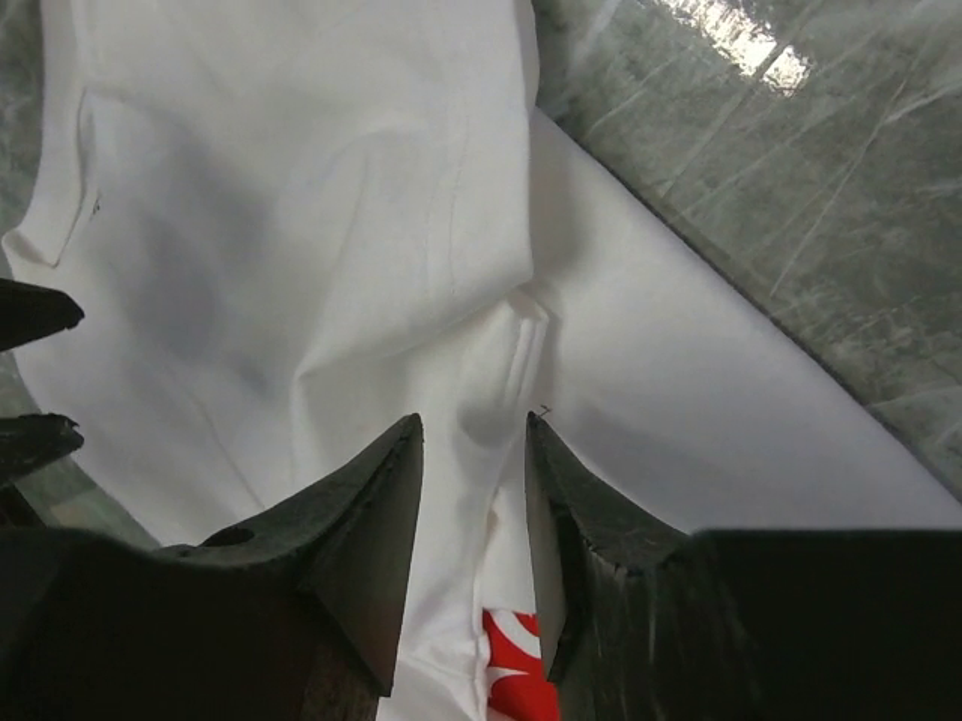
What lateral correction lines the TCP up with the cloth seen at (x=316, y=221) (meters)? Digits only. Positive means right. -0.050
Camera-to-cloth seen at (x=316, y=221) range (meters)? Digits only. 0.183
